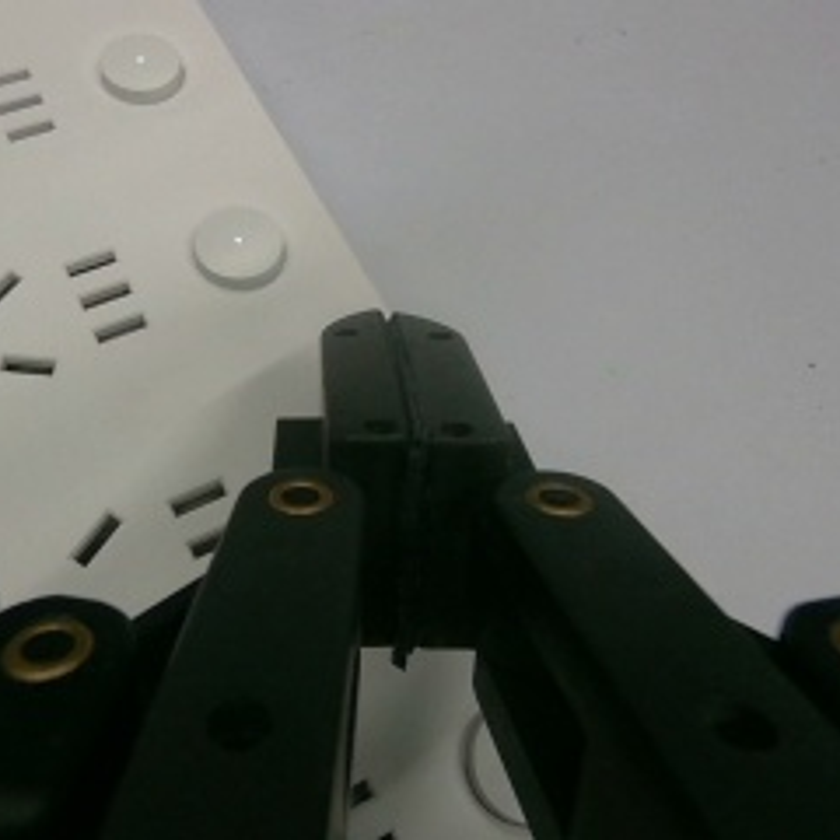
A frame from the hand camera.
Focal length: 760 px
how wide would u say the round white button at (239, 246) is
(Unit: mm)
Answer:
Around 14 millimetres across.
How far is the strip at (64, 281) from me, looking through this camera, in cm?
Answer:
Looks like 12 centimetres.
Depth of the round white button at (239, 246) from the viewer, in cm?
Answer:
It's roughly 12 centimetres from the lens.
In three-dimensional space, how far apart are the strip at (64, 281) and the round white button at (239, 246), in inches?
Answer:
About 1 inch apart.
